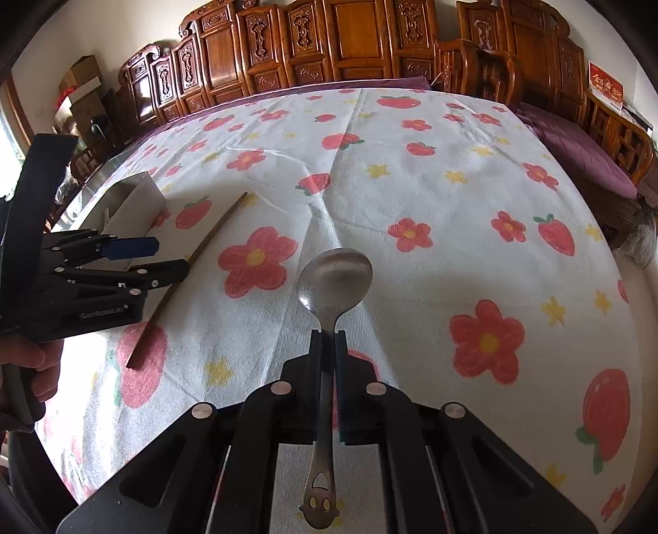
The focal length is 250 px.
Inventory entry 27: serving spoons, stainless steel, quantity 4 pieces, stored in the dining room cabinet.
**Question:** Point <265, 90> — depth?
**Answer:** 98.5 centimeters

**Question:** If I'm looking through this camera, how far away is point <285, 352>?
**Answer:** 15.1 centimeters

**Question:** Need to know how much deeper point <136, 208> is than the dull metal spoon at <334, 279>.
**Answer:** 9.4 centimeters

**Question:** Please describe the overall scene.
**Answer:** A table covered with a white cloth printed with red flowers and strawberries fills most of the view, with a metal spoon between the dark gripper jaws in the foreground. A thin brown stick and a pale box-like object rest on the left side of the table, where a hand and another dark gripper are also visible. Carved wooden seating with purple cushions stands behind the table.

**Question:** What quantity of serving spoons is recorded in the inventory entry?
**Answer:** 4 pieces

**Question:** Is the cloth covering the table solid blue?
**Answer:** No, the cloth is white with a printed pattern of red flowers, strawberries and small yellow flowers.

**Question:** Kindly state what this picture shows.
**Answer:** The picture shows a dark gripper around a metal spoon at a table with a patterned cloth, with carved wooden seating in the background.

